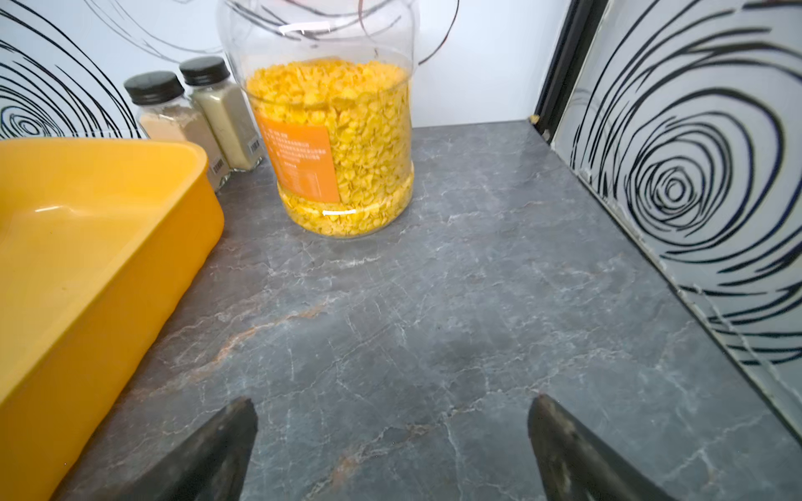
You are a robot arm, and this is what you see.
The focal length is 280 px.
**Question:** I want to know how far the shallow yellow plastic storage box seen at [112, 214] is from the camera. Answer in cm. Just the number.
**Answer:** 28.3

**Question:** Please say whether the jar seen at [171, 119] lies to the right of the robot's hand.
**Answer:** no

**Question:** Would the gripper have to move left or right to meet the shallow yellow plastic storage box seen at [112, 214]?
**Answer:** left

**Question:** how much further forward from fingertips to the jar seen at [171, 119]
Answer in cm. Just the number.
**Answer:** 21.8

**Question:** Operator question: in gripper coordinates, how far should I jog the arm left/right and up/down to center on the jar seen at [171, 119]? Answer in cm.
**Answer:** left 20.7, then up 7.3

